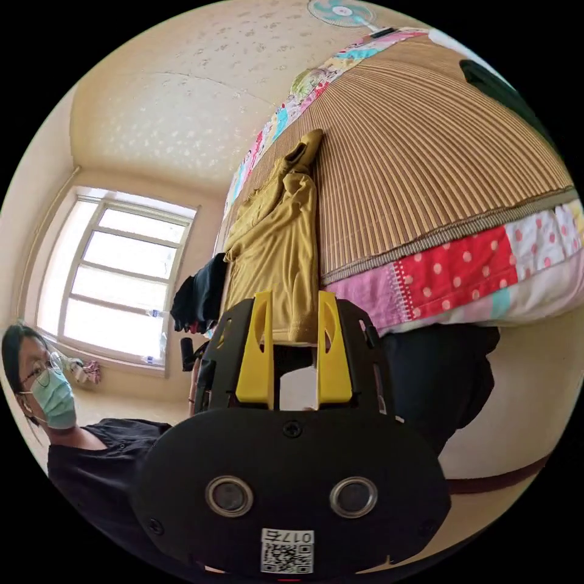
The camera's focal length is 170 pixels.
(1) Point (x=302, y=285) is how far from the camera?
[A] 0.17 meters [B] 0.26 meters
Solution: [B] 0.26 meters
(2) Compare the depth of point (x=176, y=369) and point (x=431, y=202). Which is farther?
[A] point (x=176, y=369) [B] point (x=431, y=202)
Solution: [A] point (x=176, y=369)
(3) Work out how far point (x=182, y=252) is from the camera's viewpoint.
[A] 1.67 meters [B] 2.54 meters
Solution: [A] 1.67 meters
